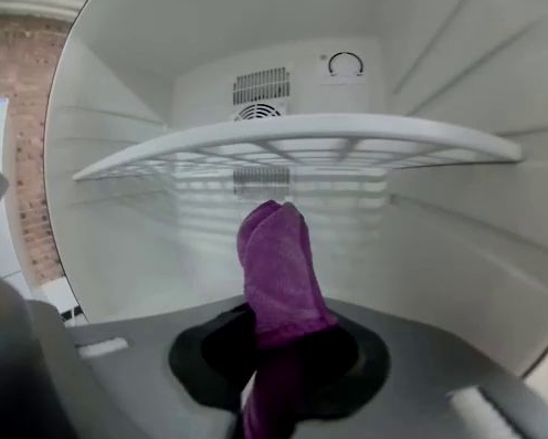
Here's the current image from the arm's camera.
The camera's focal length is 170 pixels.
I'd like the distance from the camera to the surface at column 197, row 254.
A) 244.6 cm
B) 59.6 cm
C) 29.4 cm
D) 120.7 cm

C)

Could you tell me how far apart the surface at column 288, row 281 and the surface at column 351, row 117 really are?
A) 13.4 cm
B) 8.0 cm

B)

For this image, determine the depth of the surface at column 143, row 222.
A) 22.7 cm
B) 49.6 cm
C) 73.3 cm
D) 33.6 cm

A)

